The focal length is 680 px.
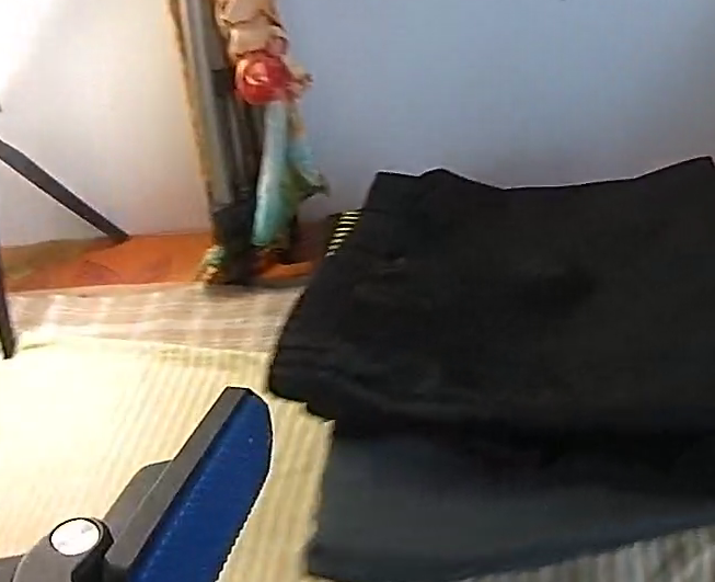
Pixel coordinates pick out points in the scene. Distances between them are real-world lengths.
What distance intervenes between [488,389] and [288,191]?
0.911 ft

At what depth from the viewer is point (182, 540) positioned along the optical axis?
82mm

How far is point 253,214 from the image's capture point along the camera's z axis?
504 mm

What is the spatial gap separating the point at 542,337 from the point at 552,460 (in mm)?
61

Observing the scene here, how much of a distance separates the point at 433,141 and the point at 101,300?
30.8 centimetres

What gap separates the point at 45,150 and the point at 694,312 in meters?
0.560

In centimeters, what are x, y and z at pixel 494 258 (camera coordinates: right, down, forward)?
(7.4, -1.8, 36.2)

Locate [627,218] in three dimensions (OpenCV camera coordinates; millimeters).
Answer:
(155, -41, 370)

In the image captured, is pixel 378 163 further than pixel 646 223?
Yes

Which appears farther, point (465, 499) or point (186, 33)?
point (186, 33)

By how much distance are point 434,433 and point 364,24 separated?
330 mm

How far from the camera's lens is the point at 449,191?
43.2cm

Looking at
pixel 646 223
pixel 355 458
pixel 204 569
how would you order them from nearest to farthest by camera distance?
pixel 204 569 → pixel 355 458 → pixel 646 223

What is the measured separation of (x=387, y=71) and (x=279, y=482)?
1.022 feet

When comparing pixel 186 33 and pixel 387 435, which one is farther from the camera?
pixel 186 33

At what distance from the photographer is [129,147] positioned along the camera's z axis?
0.571 m

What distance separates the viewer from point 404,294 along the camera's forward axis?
13.27 inches

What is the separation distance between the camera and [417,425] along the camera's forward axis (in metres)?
0.278

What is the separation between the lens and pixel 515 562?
0.788 ft

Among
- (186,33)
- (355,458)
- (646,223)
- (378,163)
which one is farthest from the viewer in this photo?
(378,163)

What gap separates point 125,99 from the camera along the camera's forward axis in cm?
54.2

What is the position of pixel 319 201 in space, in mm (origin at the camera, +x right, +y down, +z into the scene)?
(-34, -76, 581)

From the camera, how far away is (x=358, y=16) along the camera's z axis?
47.9cm
